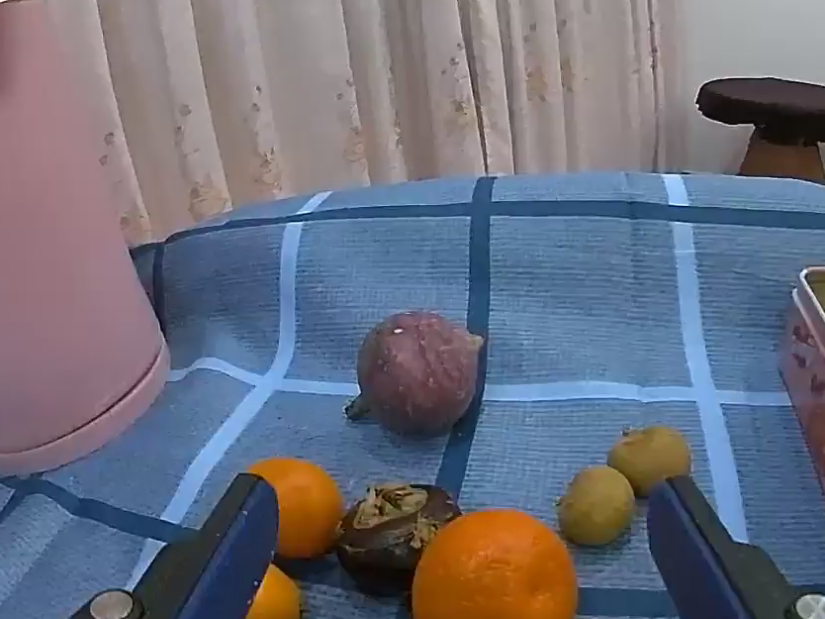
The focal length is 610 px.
Tell me how wide the purple fruit @ (416,361) is.
Answer: 4.7cm.
Which has more distance from the camera: the tall pink container or the yellow-green fruit @ (598,500)?
Answer: The tall pink container.
